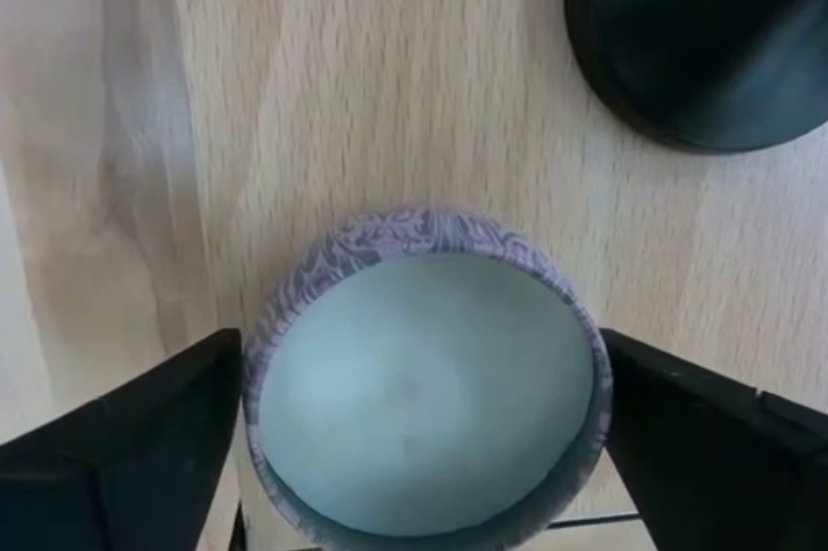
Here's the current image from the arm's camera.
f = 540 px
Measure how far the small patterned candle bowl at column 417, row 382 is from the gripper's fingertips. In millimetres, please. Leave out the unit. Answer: 11
